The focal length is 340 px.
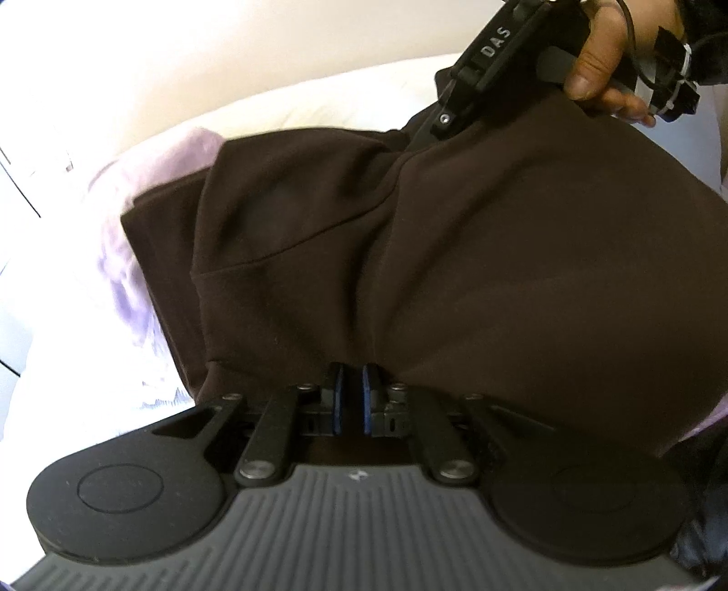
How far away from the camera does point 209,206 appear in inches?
6.95

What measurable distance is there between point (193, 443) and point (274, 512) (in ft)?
0.09

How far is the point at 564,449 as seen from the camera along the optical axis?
6.0 cm

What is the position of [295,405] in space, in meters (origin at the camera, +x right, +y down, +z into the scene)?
(-0.019, 0.033, 0.095)

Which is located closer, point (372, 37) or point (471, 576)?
point (471, 576)

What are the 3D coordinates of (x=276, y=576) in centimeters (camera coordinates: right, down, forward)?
(-1.2, 4.1, 3.6)

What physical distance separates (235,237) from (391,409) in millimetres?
128

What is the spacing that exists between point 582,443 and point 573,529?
0.092 feet

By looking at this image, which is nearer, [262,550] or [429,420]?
[262,550]

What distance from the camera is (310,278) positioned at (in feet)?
0.56

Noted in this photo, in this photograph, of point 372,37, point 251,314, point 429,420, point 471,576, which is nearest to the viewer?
point 471,576

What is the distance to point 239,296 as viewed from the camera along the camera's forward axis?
166mm

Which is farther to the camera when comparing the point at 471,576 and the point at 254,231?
the point at 254,231

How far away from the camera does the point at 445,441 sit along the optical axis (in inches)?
2.82

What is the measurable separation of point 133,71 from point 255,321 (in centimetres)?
81.3

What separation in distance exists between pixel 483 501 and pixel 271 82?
27.85 inches

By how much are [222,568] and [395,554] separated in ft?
0.09

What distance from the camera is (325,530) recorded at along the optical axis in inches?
1.81

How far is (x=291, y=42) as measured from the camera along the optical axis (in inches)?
19.80

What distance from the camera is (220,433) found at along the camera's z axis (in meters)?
0.07

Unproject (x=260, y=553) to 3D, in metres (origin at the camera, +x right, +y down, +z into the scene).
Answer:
(-0.015, 0.040, 0.040)

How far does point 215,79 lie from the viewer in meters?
0.56

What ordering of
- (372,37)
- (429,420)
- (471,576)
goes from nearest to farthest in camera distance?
1. (471,576)
2. (429,420)
3. (372,37)
